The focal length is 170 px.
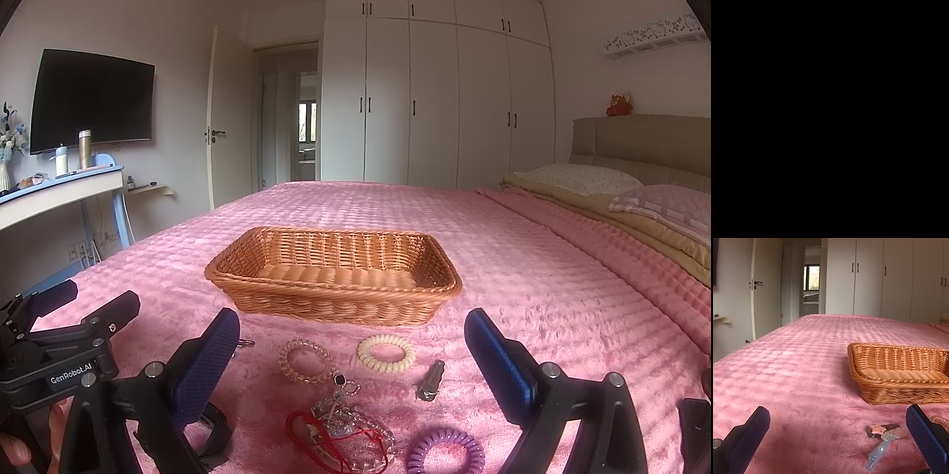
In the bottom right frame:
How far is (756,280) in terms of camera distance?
199.5 cm

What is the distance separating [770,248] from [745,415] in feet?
9.14

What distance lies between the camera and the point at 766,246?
2027 mm

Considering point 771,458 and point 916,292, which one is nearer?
point 771,458

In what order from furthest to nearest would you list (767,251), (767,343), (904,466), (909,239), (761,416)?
(767,251)
(909,239)
(767,343)
(904,466)
(761,416)

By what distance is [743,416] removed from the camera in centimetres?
22.5

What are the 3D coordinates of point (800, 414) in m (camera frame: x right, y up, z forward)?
(-0.046, -0.087, 0.242)

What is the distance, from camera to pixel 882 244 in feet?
5.81

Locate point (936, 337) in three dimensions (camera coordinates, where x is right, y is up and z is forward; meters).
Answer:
(0.610, 0.113, 0.847)

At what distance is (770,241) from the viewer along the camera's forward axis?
83.27 inches

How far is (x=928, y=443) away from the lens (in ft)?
0.22

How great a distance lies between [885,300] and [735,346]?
1966 millimetres

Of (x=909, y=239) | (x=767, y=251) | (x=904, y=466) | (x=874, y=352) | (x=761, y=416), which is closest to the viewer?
(x=761, y=416)

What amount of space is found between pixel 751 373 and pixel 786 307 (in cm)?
380.0

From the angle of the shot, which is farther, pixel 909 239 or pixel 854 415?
pixel 909 239

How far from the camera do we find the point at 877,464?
157 mm

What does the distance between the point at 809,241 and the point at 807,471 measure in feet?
12.96

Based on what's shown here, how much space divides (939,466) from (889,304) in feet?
7.28

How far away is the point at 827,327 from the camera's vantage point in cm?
89.5

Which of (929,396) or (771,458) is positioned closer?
(771,458)

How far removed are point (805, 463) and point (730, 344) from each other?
6.595 ft

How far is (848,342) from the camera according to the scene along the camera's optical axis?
2.048 ft

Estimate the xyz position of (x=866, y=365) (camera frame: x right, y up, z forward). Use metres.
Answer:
(0.084, -0.023, 0.400)
